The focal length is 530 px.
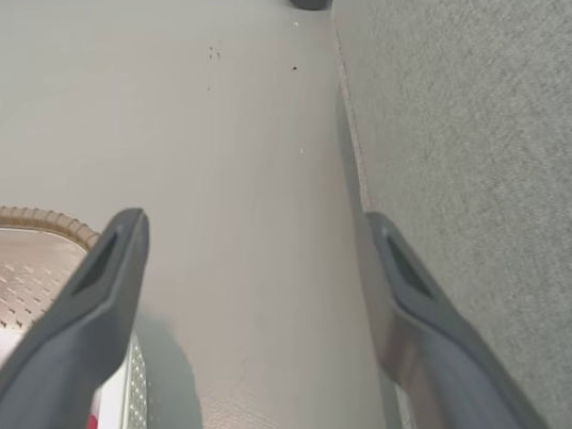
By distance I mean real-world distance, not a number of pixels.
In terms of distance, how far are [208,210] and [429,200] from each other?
0.908ft

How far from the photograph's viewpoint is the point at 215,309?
0.412 meters

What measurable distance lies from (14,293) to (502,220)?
31.9cm

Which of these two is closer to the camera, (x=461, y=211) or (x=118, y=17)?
(x=461, y=211)

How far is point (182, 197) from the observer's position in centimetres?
46.3

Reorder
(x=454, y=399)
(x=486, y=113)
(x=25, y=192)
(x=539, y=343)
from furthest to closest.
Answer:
(x=25, y=192)
(x=486, y=113)
(x=539, y=343)
(x=454, y=399)

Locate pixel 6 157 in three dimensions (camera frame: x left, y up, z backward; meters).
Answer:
(0.273, 0.056, -0.483)

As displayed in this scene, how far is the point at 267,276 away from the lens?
0.426 m

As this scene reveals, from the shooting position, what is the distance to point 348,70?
1.165 ft

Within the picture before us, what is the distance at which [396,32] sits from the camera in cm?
23.9

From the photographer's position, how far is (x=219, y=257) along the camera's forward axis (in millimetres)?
434

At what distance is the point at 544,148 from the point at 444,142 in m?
0.049

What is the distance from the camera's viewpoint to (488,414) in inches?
2.78

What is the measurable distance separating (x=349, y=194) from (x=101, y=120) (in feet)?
0.837

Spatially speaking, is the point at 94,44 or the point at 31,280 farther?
the point at 94,44

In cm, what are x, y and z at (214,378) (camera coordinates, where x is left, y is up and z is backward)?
(5.3, -12.0, -38.6)

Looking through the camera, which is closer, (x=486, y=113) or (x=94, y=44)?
(x=486, y=113)

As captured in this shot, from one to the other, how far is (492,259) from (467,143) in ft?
0.129

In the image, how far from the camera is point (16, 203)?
1.502 feet

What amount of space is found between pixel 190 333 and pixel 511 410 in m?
0.353

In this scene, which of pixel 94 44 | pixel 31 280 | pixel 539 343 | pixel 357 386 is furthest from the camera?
pixel 94 44

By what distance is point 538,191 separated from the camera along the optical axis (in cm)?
14.7

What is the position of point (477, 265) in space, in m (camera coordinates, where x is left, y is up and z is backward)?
(-0.060, -0.016, -0.174)
